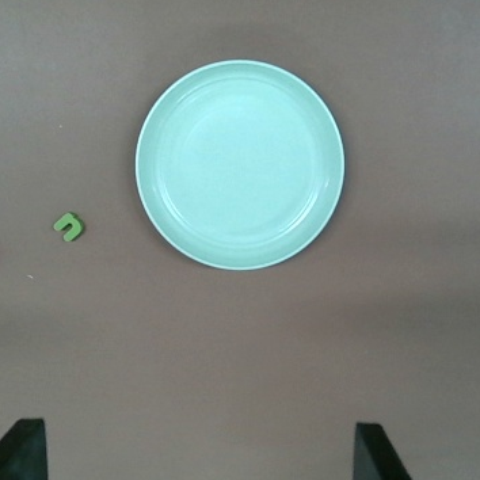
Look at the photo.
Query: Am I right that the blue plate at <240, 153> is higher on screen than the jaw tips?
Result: Yes.
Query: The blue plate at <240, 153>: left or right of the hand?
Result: Right.
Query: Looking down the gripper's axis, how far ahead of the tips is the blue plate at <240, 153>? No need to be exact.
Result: 14 in.
